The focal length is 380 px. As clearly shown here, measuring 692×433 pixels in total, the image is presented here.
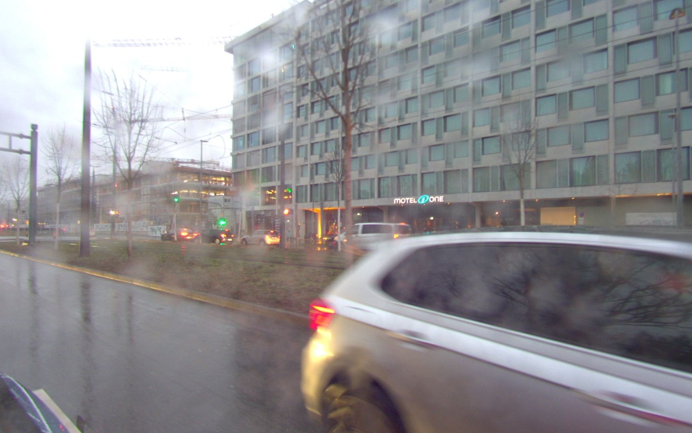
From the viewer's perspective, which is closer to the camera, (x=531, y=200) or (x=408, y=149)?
(x=531, y=200)

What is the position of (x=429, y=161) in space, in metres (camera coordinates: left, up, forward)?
(-9.09, 5.74, 41.53)

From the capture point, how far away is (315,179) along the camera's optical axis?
52.3 meters

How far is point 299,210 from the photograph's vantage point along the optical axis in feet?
180

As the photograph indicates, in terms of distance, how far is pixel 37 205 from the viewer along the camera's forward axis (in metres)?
23.4

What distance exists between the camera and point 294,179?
55.0 m

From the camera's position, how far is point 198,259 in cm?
1588

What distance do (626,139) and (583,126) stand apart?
10.2 ft

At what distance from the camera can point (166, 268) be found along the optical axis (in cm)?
1239

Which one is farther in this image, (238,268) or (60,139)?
(60,139)

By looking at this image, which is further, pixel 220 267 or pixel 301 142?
pixel 301 142

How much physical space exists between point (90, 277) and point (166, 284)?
420 cm

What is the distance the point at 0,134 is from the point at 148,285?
2117 cm

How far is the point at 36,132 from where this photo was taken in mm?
23279

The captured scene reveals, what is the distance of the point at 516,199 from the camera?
35248mm

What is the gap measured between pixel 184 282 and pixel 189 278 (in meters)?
1.08

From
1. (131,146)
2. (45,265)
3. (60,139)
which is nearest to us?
(131,146)

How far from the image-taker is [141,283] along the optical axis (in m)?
9.12

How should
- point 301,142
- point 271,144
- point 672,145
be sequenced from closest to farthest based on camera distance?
point 672,145 < point 301,142 < point 271,144

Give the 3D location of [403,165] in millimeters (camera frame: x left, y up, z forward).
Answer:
(-6523, 5605, 43243)

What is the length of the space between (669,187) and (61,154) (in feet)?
130

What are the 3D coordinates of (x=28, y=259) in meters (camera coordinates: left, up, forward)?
(14.46, -1.91, 17.19)

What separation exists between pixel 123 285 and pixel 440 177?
1378 inches
